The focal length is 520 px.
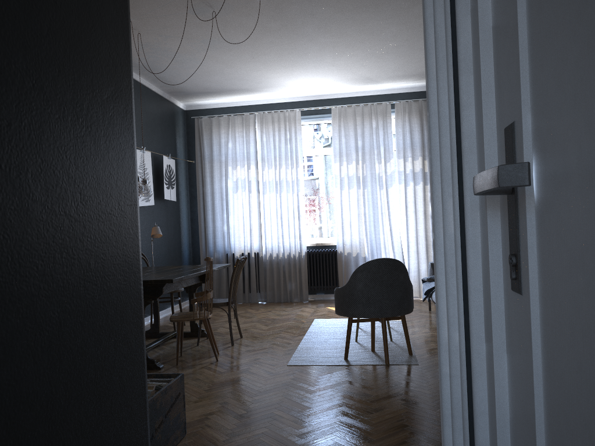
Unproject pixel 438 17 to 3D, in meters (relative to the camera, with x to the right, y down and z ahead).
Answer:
(0.22, -0.33, 0.79)

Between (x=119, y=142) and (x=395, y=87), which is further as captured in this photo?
(x=395, y=87)

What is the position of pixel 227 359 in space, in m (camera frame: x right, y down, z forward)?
(-0.58, 1.07, 4.27)

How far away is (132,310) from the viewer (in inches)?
78.8

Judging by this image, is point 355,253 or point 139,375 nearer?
point 139,375

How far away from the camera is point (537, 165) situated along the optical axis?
0.57m

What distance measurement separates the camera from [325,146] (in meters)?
7.78

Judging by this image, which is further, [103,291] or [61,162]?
[103,291]

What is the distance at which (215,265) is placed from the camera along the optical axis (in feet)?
17.4

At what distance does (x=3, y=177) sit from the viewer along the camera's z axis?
4.37 ft

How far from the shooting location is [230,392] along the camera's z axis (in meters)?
3.39

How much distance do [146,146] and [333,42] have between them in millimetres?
2652

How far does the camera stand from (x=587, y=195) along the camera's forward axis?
444 mm

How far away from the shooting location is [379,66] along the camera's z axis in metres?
6.30

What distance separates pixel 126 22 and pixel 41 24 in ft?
1.97

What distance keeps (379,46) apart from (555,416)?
5.55m

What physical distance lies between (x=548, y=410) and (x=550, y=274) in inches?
6.1

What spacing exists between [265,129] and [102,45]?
18.6ft

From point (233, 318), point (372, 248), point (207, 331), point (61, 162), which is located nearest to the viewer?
point (61, 162)

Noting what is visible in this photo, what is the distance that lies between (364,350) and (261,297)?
133 inches

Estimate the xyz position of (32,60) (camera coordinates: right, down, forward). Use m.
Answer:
(-0.76, -0.49, 1.47)

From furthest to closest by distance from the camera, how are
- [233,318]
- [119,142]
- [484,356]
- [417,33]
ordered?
1. [233,318]
2. [417,33]
3. [119,142]
4. [484,356]

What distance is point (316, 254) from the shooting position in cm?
744
